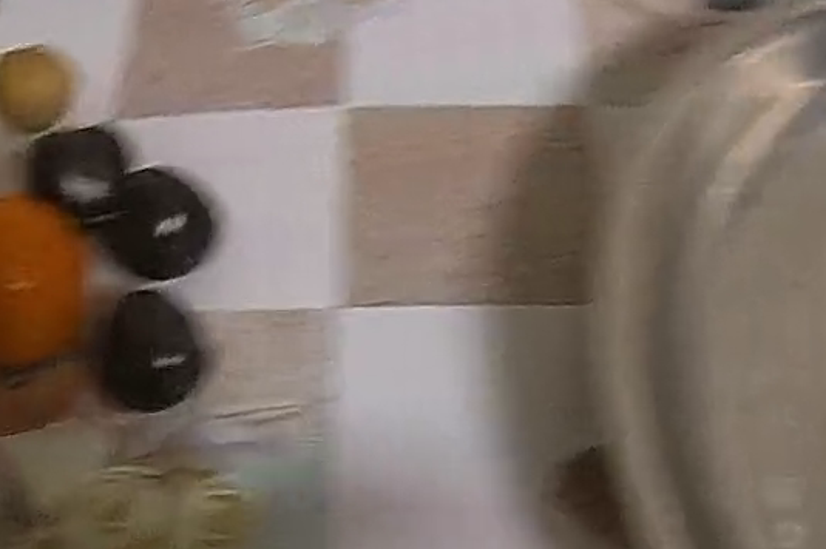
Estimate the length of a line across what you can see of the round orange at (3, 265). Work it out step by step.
Physical size ~ 4.0 cm
Endpoints: (3, 196), (3, 367)
Size in the image = 367 - 196 = 171 px
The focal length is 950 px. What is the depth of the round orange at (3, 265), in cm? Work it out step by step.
Depth = focal length * physical size / size in the image = 950 * 4.0 / 171 = 22.2 cm
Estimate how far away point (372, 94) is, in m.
0.254
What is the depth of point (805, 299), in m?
0.217
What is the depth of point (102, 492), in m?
0.214
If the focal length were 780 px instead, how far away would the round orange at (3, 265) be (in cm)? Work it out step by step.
Depth = focal length * physical size / size in the image = 780 * 4.0 / 171 = 18.2 cm
